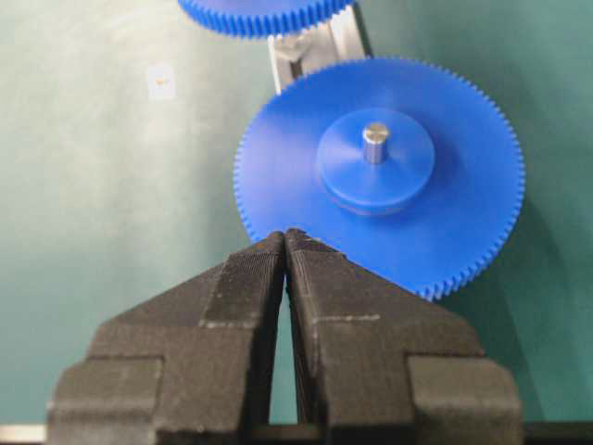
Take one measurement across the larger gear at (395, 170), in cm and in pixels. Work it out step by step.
Physical span ≈ 14.8 cm
Endpoints: (252, 122), (518, 212)
Span in pixels = √((518 - 252)² + (212 - 122)²) = 281 px
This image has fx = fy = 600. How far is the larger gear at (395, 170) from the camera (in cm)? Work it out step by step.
Depth = focal length × physical span / span in pixels = 600 × 14.8 / 281 = 31.6 cm
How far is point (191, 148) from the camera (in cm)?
40.0
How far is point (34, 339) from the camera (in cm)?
34.9
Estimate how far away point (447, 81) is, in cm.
33.6
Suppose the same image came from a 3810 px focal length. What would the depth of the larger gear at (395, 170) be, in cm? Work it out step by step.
Depth = focal length × physical span / span in pixels = 3810 × 14.8 / 281 = 200.7 cm
